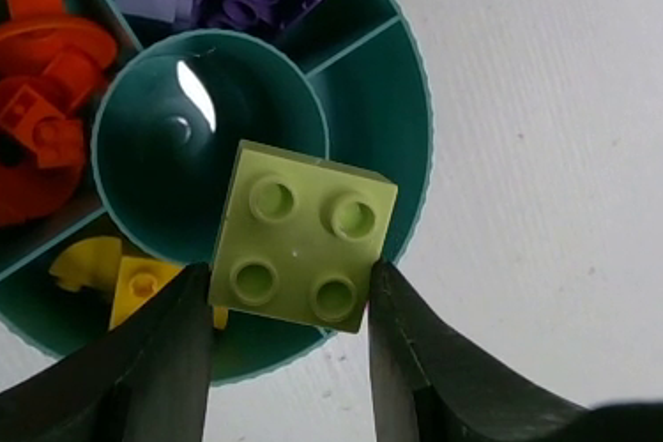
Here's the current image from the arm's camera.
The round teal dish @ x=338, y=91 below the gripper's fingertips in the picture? no
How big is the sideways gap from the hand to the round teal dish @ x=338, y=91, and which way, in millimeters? 14 millimeters right
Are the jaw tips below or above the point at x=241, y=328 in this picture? above
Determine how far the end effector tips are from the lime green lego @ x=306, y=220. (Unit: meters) about 0.019 meters
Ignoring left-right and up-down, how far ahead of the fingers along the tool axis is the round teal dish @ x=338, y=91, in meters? about 0.120 meters
